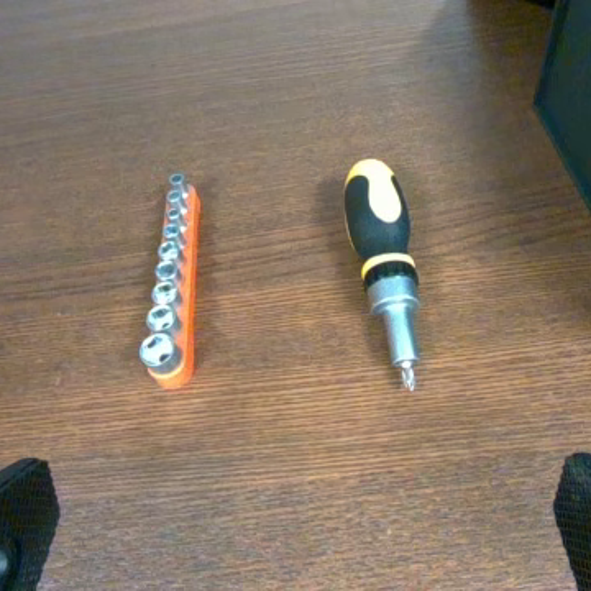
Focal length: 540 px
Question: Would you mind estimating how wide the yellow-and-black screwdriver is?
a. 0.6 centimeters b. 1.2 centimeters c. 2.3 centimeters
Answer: c

